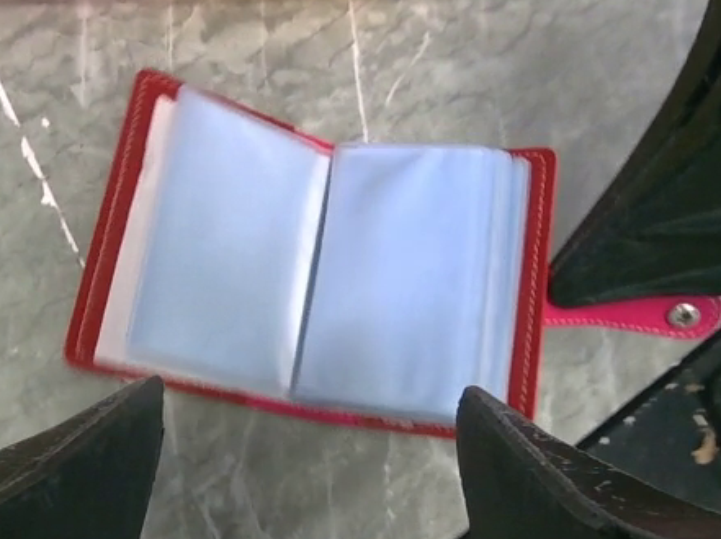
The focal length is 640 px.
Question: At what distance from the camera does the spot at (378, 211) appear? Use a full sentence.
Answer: The estimated depth of the spot at (378, 211) from the camera is 22.3 centimetres.

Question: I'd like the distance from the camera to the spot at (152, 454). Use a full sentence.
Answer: The distance between the camera and the spot at (152, 454) comes out to 13.6 centimetres.

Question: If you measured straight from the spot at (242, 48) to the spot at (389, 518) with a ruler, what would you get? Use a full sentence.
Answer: The segment joining the spot at (242, 48) and the spot at (389, 518) has a length of 18.2 centimetres.

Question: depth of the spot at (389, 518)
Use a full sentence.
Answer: The z-distance from the camera to the spot at (389, 518) is 23.0 centimetres.

